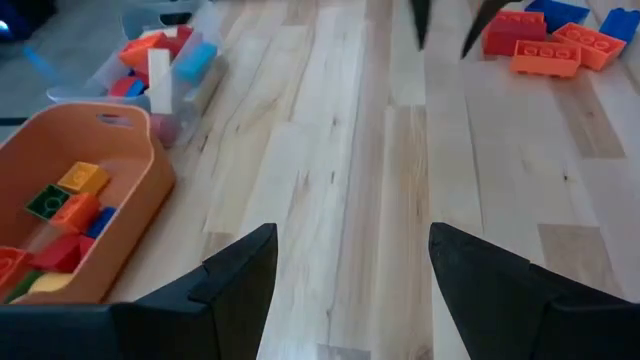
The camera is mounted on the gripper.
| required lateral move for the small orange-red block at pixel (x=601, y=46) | Right. |
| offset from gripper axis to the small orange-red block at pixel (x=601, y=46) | 0.298 m to the right, 0.076 m up. |
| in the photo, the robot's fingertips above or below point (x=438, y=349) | Above. |
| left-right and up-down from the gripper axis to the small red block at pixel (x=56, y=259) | 0.247 m to the left, 0.105 m down. |
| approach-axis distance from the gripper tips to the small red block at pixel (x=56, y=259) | 0.146 m. |
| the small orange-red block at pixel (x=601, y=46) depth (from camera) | 0.356 m. |
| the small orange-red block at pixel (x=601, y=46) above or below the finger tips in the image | Above. |
